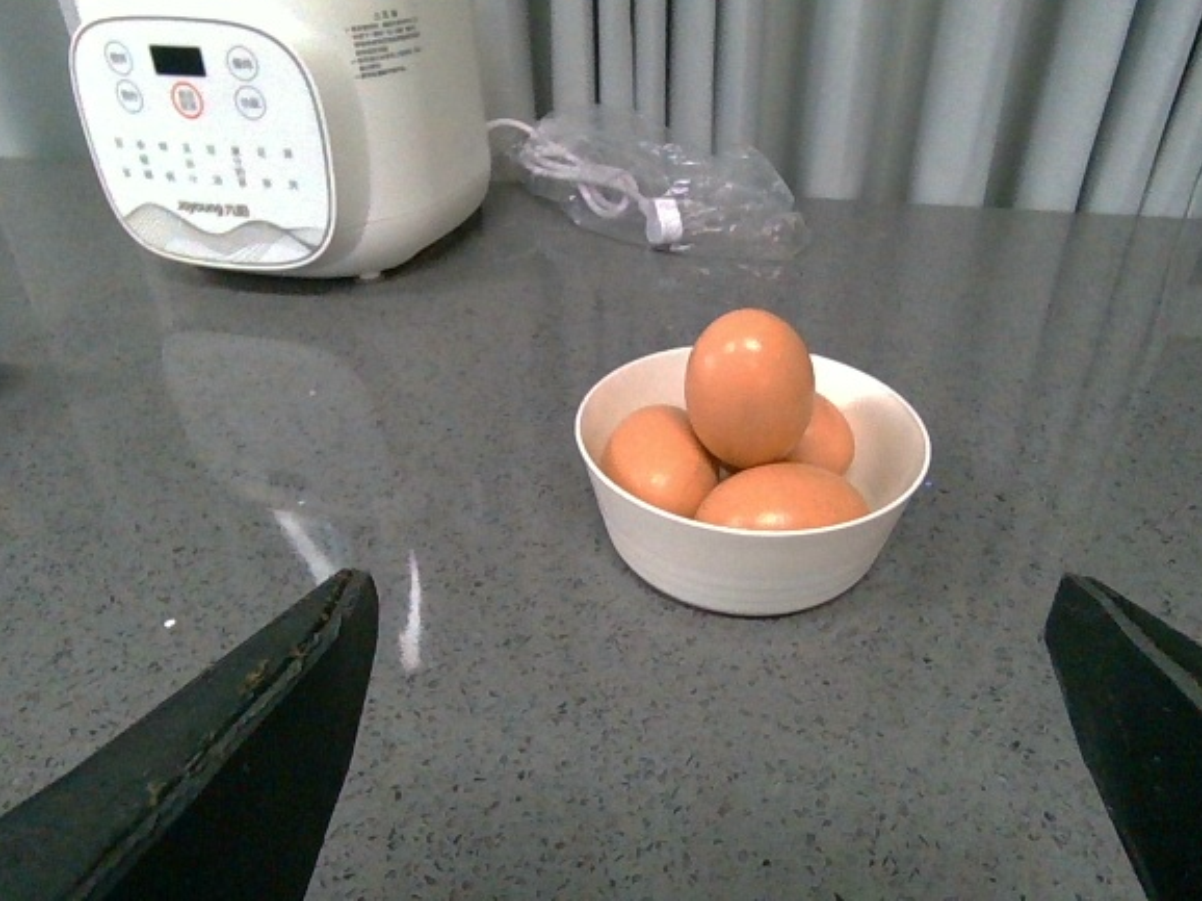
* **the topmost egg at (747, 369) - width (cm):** 4
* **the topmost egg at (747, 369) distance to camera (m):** 0.25
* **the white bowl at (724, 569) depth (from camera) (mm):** 243
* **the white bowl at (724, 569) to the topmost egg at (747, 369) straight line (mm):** 60
